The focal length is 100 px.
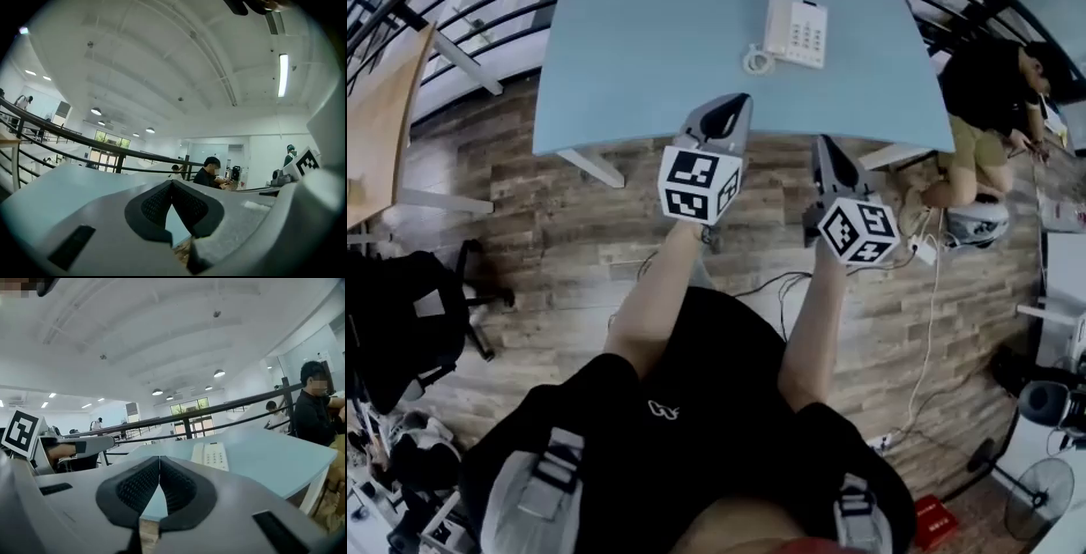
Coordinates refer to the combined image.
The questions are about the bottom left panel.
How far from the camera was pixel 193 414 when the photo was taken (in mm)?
1074

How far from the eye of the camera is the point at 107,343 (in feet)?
7.412

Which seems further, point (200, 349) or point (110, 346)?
point (200, 349)

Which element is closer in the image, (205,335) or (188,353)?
(205,335)

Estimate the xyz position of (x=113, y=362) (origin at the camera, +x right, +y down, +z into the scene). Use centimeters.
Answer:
(-245.4, -222.0, 334.9)

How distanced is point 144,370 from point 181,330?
2681mm

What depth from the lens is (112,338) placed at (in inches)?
86.15

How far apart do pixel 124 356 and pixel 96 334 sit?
1.479m

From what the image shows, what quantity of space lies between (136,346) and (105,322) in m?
1.510

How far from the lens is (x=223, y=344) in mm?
3630

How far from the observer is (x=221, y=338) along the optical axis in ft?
10.557

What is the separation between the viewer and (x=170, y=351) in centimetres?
371.6

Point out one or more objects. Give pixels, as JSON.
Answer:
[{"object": "person", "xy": [315, 417]}, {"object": "telephone", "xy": [212, 456]}]

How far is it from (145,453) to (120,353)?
3.817 m

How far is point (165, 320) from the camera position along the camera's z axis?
7.118 feet

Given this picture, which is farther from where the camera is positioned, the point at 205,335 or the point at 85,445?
the point at 205,335

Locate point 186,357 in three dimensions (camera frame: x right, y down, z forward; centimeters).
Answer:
(72.1, -278.4, 427.3)

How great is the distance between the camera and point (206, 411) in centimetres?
104.5
